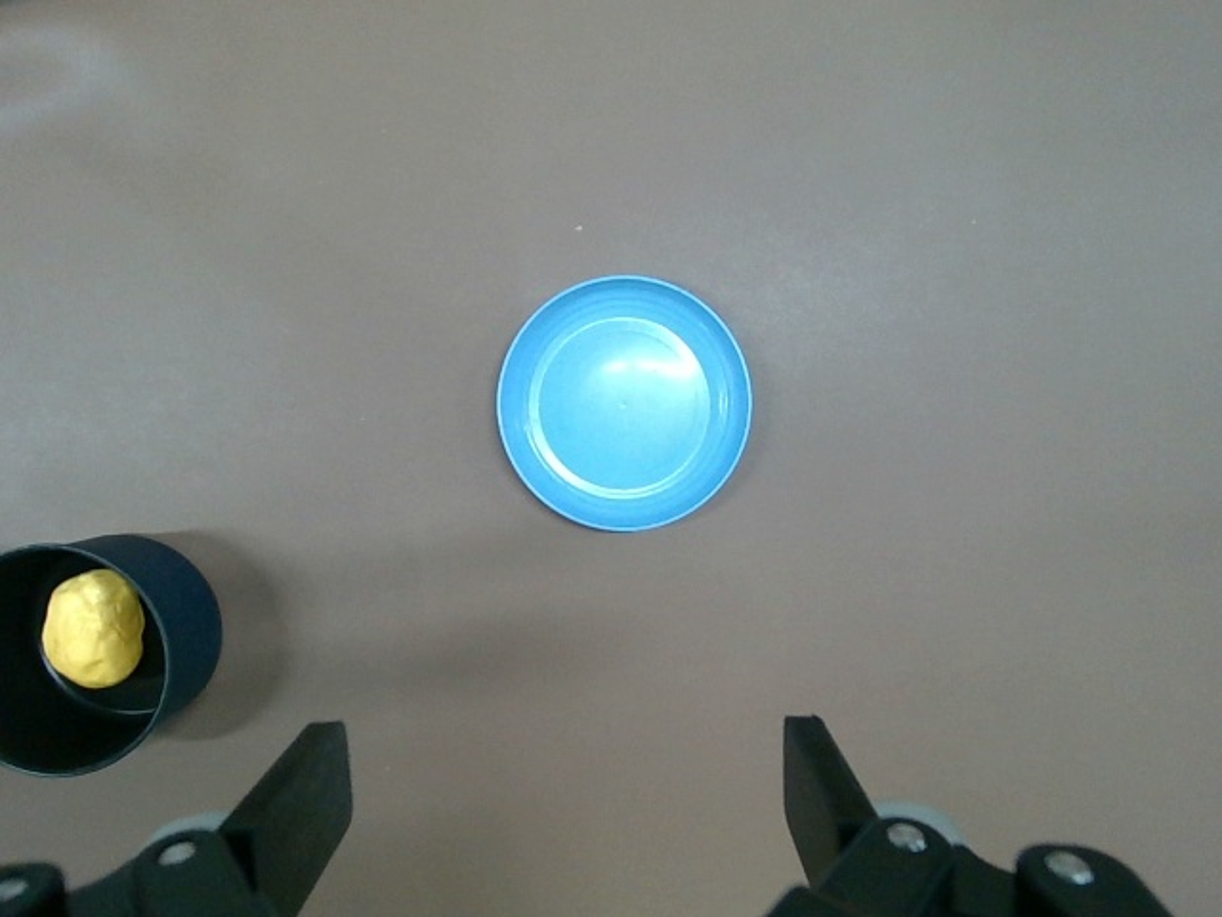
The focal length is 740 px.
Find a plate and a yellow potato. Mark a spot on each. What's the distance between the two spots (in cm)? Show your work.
Plate: pixel (625, 383), depth ≈ 58.8 cm
Yellow potato: pixel (96, 616), depth ≈ 56.0 cm
Difference in the image plane ≈ 44.4 cm
Depth difference = 58.8 - 56.0 = 2.8 cm
Total distance = sqrt(difference in the image plane^2 + depth difference^2) = sqrt(44.4^2 + 2.8^2) = 44.5 cm
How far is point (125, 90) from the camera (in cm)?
58.1
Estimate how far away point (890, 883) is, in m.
0.094
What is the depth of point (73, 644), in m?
0.558
